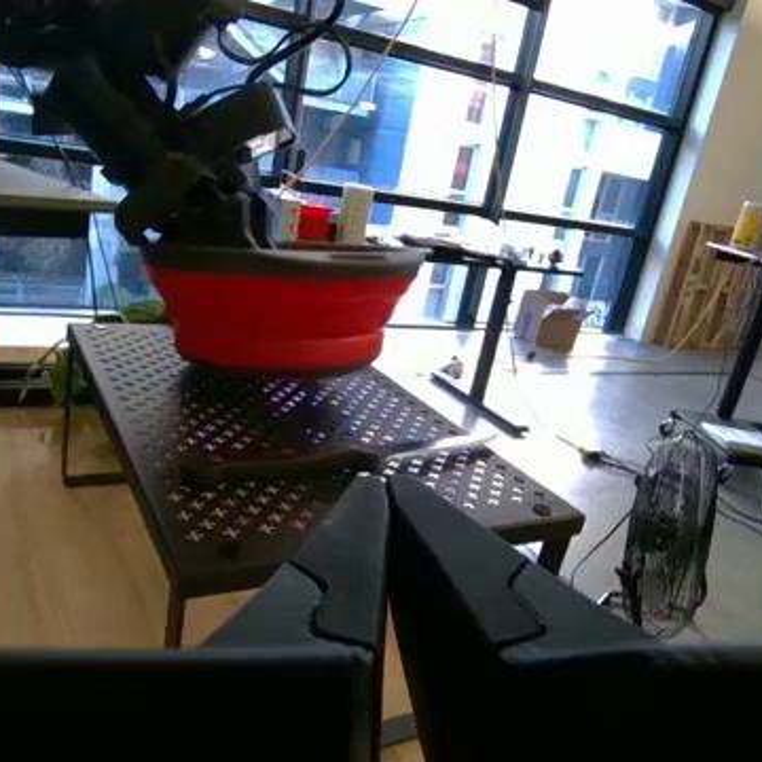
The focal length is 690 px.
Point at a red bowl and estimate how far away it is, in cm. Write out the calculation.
Location: (280, 310)
Opposite edges: (284, 250), (284, 373)
Span in pixels = 373 - 250 = 123 px
Physical span ≈ 6.8 cm
Depth = focal length * physical span / span in pixels = 690 * 6.8 / 123 = 38.1 cm
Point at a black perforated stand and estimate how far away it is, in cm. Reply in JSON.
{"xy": [180, 411], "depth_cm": 39.5}
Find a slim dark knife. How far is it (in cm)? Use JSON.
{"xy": [350, 456], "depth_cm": 36.2}
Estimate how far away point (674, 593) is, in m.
1.822
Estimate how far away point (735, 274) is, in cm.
511.9
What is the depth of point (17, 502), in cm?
52.7
